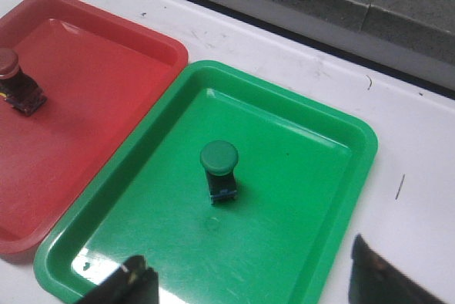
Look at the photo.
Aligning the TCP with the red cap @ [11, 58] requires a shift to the left.
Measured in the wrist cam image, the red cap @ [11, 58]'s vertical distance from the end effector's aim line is 4.5 centimeters up.
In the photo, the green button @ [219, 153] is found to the left of the gripper.
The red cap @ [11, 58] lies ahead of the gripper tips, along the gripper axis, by 33.6 centimeters.
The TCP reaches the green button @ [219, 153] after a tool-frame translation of 2.9 centimeters left, 3.9 centimeters down and 25.7 centimeters forward.
